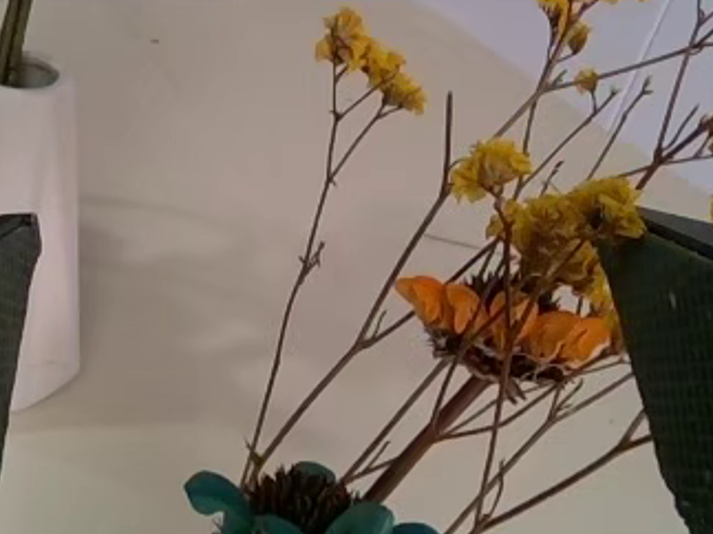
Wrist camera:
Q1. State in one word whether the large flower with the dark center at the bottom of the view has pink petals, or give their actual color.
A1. Teal

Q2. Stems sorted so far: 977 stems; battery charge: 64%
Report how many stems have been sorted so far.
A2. 977 stems

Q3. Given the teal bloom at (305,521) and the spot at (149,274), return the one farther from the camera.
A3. the spot at (149,274)

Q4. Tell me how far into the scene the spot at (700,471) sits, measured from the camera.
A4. 89mm

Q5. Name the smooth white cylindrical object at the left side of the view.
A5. A white vase

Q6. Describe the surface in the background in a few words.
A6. A plain, pale surface

